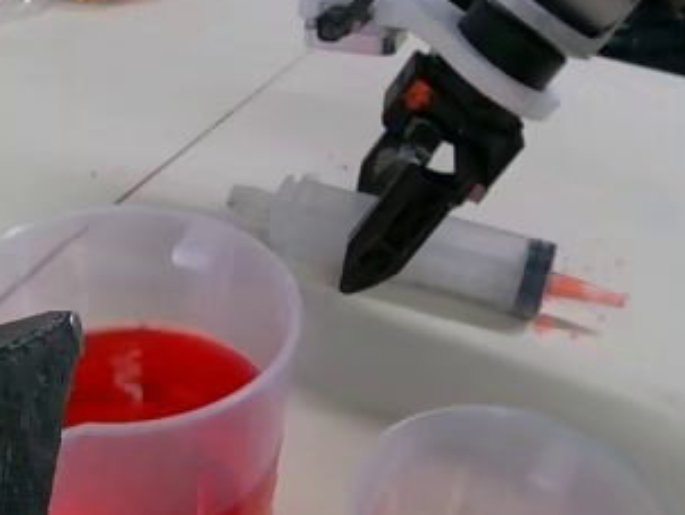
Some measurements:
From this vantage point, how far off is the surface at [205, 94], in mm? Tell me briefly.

The distance between the lens and the surface at [205, 94] is 578 mm.

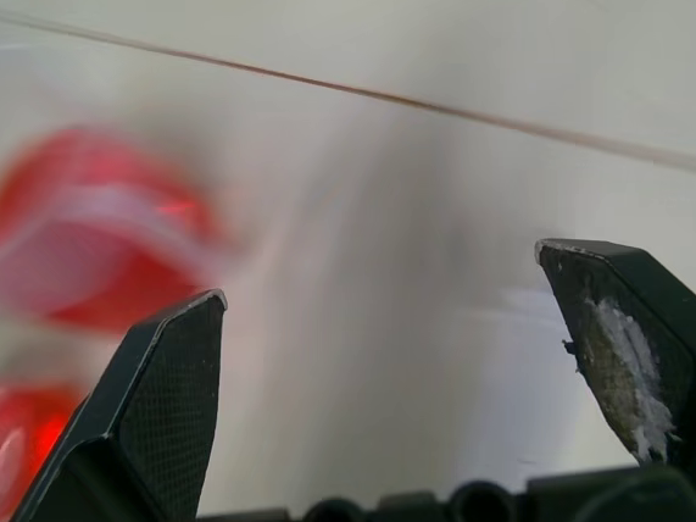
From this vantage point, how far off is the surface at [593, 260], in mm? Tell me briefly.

The distance between the lens and the surface at [593, 260] is 80 mm.

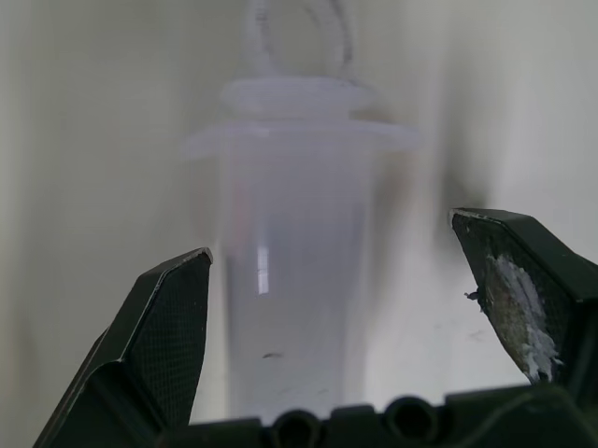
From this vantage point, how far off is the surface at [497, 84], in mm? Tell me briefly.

The distance between the lens and the surface at [497, 84] is 100 mm.

